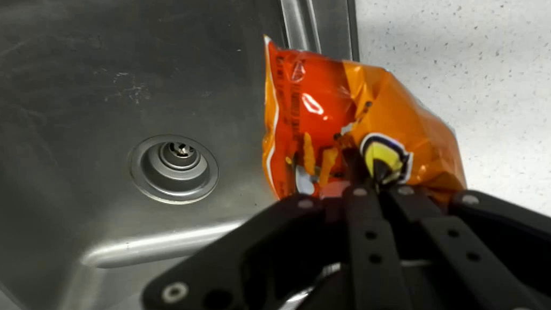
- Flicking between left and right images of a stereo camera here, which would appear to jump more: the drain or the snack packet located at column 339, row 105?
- The snack packet.
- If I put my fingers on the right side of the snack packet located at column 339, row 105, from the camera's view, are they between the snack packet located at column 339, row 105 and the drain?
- No.
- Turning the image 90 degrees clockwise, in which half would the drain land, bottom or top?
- Top.
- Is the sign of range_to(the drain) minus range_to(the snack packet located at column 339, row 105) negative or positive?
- Positive.
